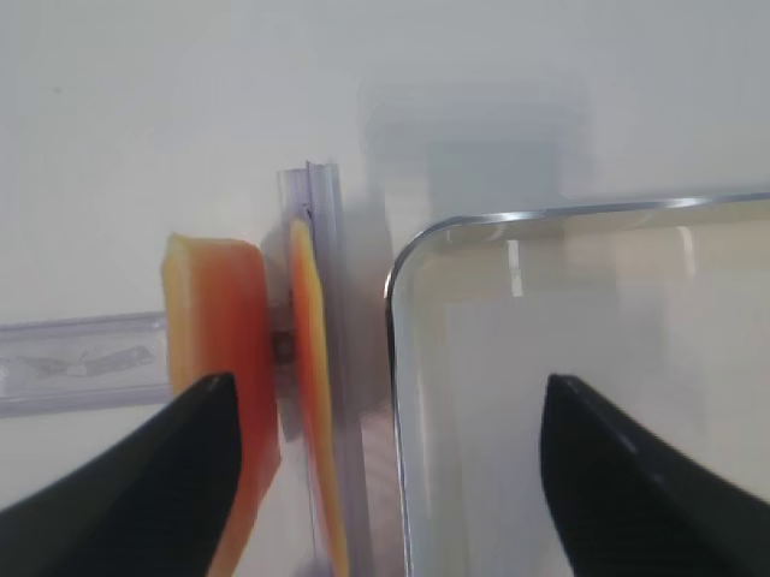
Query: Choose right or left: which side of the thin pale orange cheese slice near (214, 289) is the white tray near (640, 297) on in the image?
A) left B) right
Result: B)
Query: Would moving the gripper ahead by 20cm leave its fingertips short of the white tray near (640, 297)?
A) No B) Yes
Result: A)
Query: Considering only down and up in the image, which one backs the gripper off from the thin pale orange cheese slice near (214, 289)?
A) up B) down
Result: B)
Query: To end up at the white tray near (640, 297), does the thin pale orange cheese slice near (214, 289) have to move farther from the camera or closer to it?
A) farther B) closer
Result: A)
